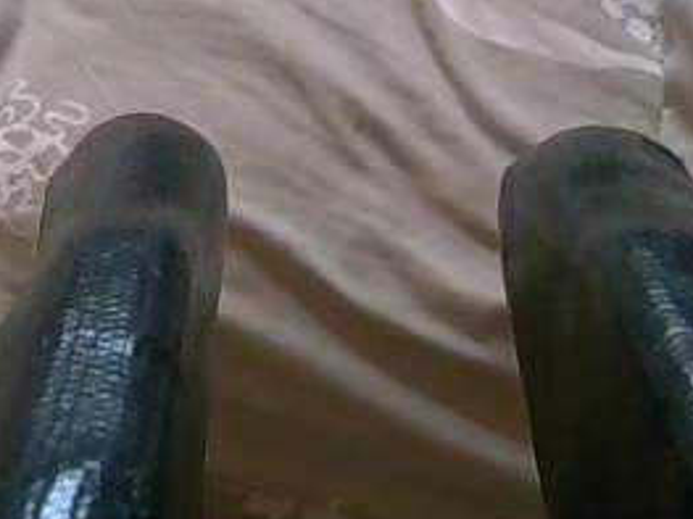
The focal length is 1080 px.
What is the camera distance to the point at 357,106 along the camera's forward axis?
0.342m

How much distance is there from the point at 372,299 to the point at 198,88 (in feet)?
0.293

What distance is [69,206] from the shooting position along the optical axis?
3.32 inches

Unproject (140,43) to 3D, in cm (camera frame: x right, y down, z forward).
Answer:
(-7.0, -7.3, 35.0)

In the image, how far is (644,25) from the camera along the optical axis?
0.351m

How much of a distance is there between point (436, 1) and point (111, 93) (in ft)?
0.376

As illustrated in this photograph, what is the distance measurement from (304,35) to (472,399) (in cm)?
13.0

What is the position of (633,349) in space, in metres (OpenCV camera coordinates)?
(0.018, 0.006, 0.070)

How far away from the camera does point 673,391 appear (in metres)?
0.066

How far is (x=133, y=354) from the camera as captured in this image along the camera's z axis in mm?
65

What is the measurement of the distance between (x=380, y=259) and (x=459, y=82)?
0.066m

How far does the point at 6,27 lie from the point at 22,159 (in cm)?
5.1

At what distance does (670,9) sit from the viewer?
33.2cm

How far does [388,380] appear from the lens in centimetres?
33.4

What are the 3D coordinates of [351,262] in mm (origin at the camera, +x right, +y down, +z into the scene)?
(1, 0, 330)

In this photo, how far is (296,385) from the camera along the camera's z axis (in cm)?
33.6

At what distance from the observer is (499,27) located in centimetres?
35.5
